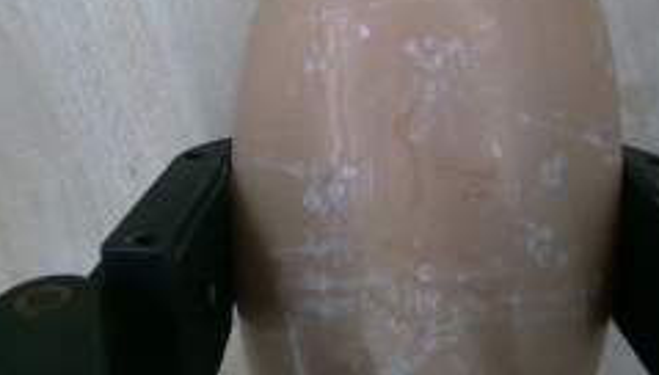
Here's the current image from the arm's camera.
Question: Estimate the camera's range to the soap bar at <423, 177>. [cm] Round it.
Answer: 7 centimetres

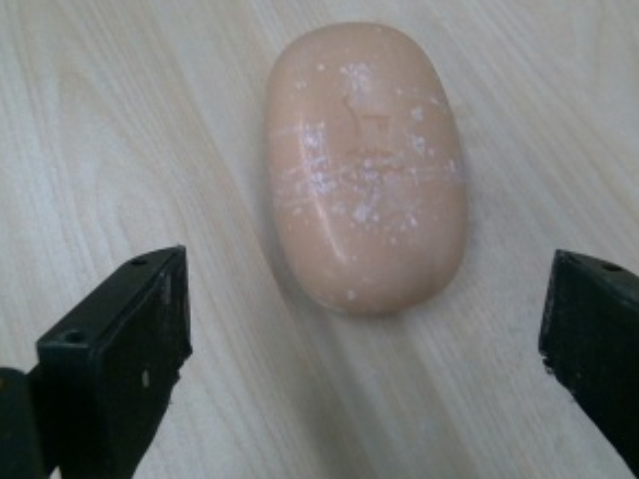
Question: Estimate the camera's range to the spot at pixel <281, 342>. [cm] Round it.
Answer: 15 centimetres

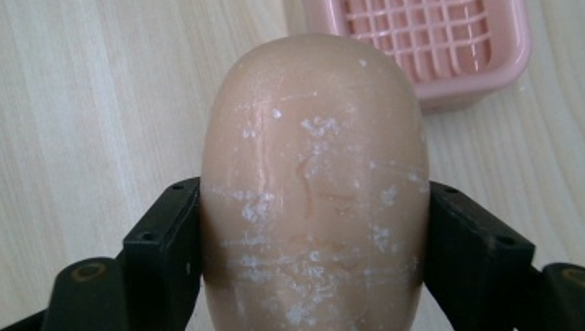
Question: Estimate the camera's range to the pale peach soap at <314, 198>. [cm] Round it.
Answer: 7 centimetres

